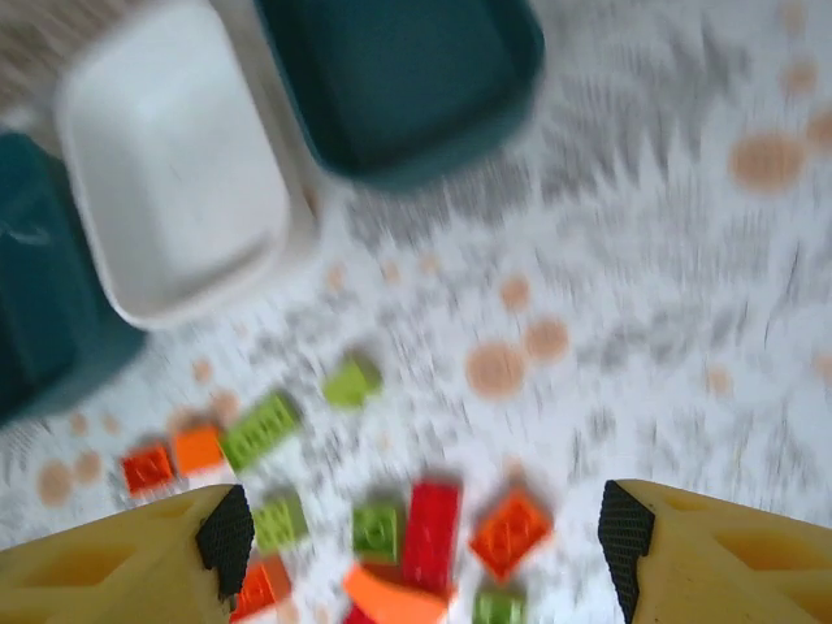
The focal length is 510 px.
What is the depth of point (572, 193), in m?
0.35
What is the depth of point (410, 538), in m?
0.33
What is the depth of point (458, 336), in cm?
35.9
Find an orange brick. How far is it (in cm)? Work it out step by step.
Pixel: (198, 451)
Edges: (192, 430), (204, 469)
Span in the image = sqrt((204 - 192)^2 + (469 - 430)^2) = 41 px
Real span: about 3.0 cm
Distance = focal length * real span / span in the image = 510 * 3.0 / 41 = 37.3 cm
